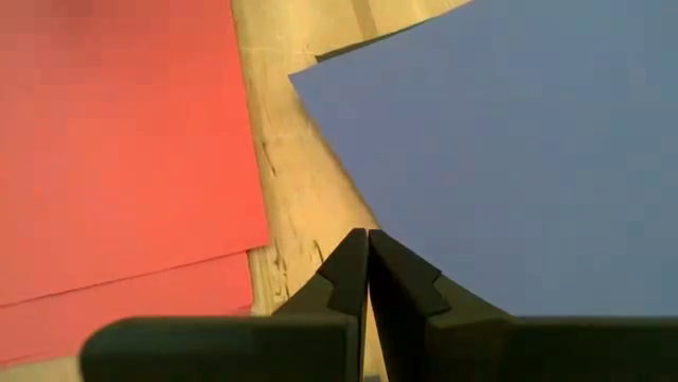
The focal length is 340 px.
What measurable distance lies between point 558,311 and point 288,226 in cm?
15.0

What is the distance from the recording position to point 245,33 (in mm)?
248

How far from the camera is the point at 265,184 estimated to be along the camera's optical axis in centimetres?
20.3

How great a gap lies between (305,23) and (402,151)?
0.124 m

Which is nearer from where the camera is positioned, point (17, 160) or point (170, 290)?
point (170, 290)

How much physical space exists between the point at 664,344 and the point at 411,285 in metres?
0.039

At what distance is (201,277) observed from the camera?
18.1cm

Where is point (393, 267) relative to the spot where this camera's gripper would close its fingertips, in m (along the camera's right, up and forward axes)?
(0.002, 0.001, -0.031)

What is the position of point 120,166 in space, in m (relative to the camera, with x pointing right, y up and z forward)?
(-0.131, 0.016, 0.205)

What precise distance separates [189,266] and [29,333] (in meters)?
0.081

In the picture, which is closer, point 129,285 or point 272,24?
point 129,285

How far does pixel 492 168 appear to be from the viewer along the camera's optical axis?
0.683 ft

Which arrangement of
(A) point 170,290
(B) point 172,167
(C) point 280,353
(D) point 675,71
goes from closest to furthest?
(C) point 280,353
(A) point 170,290
(B) point 172,167
(D) point 675,71

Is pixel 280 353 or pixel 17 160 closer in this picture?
pixel 280 353

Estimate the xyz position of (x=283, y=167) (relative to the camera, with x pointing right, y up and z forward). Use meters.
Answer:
(-0.033, 0.015, 0.207)

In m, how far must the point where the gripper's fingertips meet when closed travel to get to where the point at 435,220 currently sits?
0.098

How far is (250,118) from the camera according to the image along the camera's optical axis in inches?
8.67

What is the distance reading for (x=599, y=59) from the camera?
24.1cm

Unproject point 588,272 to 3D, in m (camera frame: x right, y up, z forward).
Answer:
(0.137, -0.043, 0.186)

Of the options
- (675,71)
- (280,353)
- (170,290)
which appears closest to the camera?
(280,353)

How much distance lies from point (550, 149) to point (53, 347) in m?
0.295

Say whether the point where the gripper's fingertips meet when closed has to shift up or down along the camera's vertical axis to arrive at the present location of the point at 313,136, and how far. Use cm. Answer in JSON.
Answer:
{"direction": "up", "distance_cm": 5.4}

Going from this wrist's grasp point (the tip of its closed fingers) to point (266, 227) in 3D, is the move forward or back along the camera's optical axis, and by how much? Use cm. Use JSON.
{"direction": "forward", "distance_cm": 8.3}

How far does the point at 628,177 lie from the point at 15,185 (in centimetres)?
36.7

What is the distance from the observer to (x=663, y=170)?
0.685 feet

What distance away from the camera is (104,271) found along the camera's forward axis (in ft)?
0.595

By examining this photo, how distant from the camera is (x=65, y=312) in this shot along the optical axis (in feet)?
0.568
